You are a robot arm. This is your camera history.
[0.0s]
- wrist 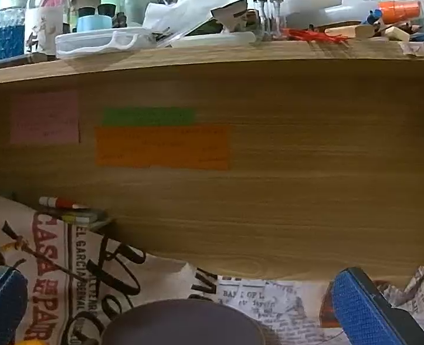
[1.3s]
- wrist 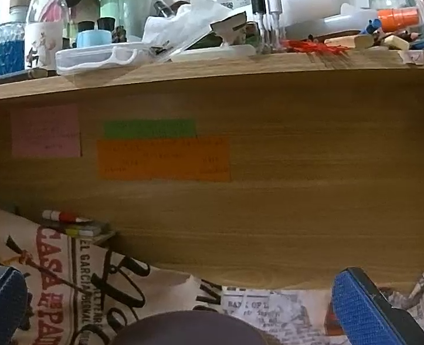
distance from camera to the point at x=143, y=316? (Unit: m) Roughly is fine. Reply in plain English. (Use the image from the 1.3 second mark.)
Roughly 0.49 meters.

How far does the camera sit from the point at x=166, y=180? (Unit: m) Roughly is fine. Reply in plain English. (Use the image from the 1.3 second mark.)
Looks like 0.54 meters.

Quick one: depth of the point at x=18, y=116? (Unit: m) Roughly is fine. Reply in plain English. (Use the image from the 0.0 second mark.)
It's 0.56 meters away.

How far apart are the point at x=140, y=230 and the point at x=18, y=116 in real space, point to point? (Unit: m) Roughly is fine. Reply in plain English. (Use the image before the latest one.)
Close to 0.29 meters.

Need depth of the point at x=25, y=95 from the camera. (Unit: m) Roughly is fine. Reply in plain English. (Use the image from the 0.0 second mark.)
The camera is 0.55 meters from the point at x=25, y=95.

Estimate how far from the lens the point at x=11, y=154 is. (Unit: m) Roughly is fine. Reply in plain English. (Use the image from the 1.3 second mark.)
It's about 0.58 meters away.

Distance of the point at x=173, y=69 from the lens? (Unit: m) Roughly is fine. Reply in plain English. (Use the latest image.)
Estimated at 0.29 meters.

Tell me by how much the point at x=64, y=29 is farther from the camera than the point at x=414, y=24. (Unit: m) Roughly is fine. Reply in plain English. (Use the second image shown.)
0.08 meters farther.

